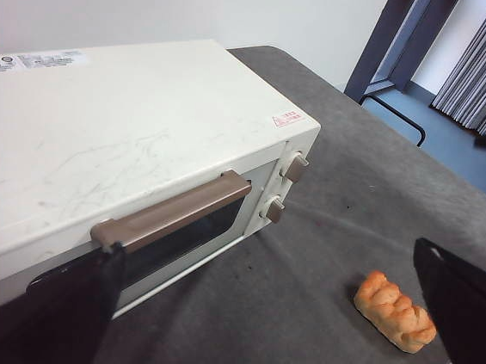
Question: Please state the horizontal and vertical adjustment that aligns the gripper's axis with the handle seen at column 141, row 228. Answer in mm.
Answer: 92 millimeters left; 71 millimeters down

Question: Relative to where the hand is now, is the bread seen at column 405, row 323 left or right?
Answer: Right

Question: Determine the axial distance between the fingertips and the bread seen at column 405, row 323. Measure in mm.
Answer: Approximately 277 millimeters

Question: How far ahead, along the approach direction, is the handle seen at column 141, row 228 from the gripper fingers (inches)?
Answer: Approximately 5 inches

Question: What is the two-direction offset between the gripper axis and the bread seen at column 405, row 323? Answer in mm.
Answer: 164 millimeters right; 289 millimeters down

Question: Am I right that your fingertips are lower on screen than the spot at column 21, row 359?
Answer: No

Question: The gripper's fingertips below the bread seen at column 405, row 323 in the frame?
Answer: No

